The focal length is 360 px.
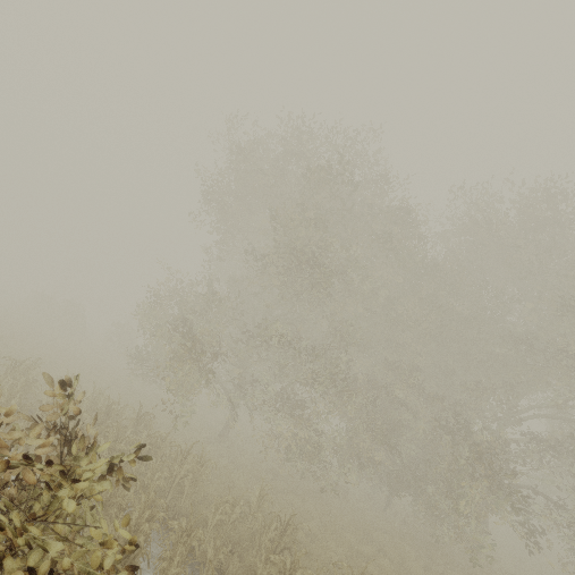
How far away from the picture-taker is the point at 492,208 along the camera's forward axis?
66.7 feet

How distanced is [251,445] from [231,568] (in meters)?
12.1

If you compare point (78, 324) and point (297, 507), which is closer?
point (297, 507)

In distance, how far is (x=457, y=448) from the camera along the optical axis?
14.6 metres

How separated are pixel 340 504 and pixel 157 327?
41.6 feet

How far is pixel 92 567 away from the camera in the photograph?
2.78 meters

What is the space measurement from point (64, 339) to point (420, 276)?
29034mm

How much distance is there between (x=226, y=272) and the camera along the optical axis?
29.4m

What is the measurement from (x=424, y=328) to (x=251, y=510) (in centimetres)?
1141

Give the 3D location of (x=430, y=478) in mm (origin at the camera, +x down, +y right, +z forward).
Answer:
(9005, 6651, 17142)

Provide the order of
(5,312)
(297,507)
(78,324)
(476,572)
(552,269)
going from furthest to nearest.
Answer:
(78,324), (5,312), (552,269), (476,572), (297,507)

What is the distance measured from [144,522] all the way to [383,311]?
14.0m

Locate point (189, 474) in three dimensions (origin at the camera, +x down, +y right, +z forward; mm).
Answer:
(5385, -2811, 9886)

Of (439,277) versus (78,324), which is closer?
(439,277)

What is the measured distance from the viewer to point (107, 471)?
12.5 feet

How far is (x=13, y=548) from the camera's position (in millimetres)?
2694

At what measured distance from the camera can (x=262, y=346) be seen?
641 inches

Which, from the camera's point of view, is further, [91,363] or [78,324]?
[78,324]

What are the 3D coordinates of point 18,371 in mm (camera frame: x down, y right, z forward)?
(3059, -9770, 12223)

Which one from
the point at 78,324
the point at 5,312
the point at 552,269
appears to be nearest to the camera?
the point at 552,269

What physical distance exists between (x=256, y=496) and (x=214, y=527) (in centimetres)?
162

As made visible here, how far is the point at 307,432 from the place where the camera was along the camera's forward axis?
629 inches
